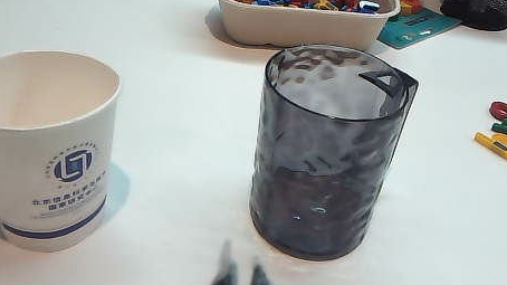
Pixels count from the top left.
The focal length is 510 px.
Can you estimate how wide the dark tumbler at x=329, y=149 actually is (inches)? 2.8 in.
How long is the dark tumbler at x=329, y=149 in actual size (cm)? 12.0 cm.
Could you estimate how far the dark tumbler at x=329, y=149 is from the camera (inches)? 9.5 in.
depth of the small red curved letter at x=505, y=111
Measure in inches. 17.3 in.
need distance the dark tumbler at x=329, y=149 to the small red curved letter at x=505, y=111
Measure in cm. 25.9 cm.
